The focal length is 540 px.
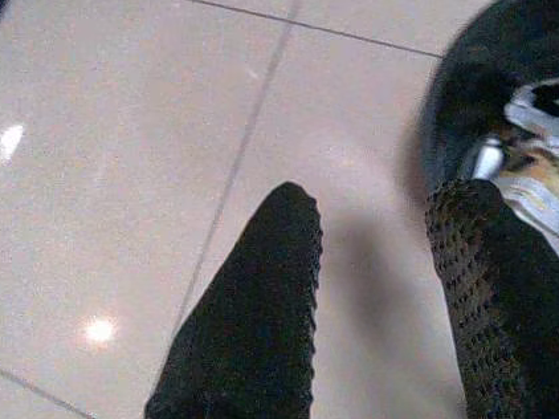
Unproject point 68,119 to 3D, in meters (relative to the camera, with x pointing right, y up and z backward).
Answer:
(-0.308, 0.132, -0.816)

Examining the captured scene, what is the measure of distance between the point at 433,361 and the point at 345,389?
10.7cm

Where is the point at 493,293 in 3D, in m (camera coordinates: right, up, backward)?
(0.028, -0.011, -0.068)

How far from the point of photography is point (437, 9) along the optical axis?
66.1cm

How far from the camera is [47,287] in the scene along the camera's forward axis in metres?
0.780

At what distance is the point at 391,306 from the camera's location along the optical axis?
24.83 inches

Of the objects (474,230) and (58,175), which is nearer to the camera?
(474,230)

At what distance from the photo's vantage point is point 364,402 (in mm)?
624

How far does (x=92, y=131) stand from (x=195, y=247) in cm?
24.0

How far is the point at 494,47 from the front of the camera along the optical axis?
43.3 cm

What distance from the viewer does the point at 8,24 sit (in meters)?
0.875

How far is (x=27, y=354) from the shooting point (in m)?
0.774

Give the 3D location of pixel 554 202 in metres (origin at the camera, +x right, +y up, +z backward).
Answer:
(0.232, 0.005, -0.434)

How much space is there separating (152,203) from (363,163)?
0.290m

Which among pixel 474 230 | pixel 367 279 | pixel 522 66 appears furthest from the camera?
pixel 367 279

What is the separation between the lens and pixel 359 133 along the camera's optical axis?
0.674 m

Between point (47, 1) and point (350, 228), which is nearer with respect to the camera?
point (350, 228)

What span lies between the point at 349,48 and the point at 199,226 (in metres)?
0.305

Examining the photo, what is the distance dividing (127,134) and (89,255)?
0.173 m

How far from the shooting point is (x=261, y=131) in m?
0.716

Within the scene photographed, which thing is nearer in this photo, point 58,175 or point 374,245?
point 374,245

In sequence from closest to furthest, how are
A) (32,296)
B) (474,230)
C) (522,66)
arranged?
(474,230)
(522,66)
(32,296)

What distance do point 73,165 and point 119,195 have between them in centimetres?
9.3
